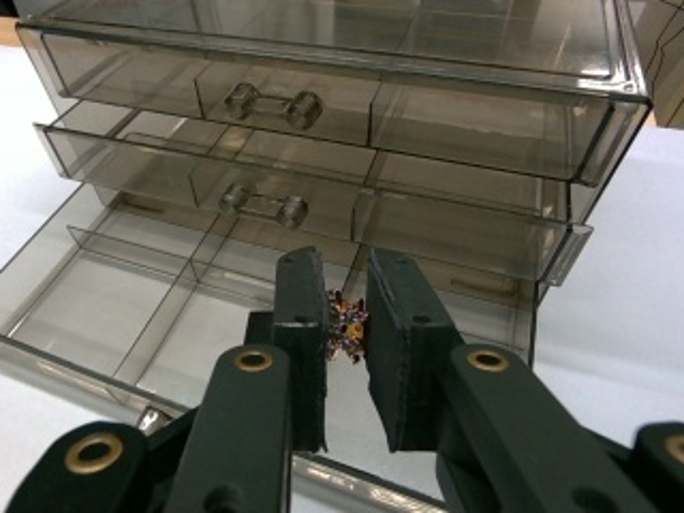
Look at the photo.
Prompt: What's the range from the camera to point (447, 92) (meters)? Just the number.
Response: 0.154

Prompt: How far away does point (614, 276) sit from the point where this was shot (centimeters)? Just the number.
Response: 23.0

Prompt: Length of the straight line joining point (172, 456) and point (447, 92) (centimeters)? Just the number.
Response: 13.5

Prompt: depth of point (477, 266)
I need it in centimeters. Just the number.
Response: 17.9

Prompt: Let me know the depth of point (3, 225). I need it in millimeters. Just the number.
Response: 247

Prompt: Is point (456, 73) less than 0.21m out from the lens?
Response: Yes.

